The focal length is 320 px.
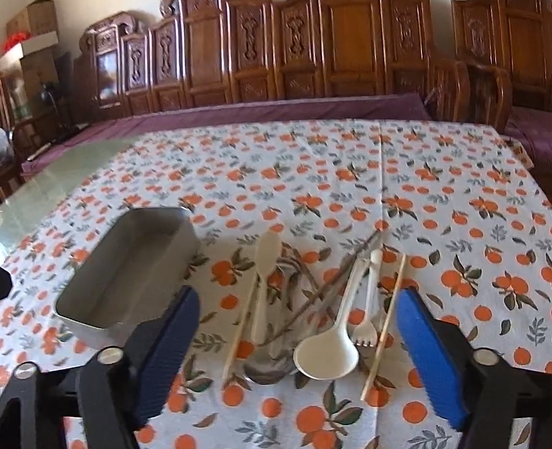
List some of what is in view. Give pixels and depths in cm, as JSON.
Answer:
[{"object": "carved wooden bench", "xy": [300, 65], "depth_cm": 129.8}, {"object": "small fork", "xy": [367, 317], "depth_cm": 30.8}, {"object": "cream ladle spoon", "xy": [326, 355], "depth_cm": 27.2}]

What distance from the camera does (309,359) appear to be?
10.49 inches

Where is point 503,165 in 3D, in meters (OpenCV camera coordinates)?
(0.435, -0.110, 0.498)

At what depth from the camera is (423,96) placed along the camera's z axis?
1.18 meters

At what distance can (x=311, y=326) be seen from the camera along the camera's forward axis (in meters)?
0.31

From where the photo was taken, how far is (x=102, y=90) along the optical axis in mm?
1680

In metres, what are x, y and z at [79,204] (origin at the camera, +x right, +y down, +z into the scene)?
(-0.437, -0.040, 0.619)

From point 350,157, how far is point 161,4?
147.4 centimetres

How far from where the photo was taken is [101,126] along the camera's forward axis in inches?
64.89

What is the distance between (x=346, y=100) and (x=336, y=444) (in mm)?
1249

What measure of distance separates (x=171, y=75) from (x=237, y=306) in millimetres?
1528

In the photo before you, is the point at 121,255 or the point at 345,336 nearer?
the point at 345,336

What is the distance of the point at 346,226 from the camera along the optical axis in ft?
1.42

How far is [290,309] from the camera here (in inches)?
13.26

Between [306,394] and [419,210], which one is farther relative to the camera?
[419,210]

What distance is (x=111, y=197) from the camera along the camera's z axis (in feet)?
2.01

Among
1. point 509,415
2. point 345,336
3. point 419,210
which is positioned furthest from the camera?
point 419,210

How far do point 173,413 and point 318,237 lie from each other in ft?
0.92
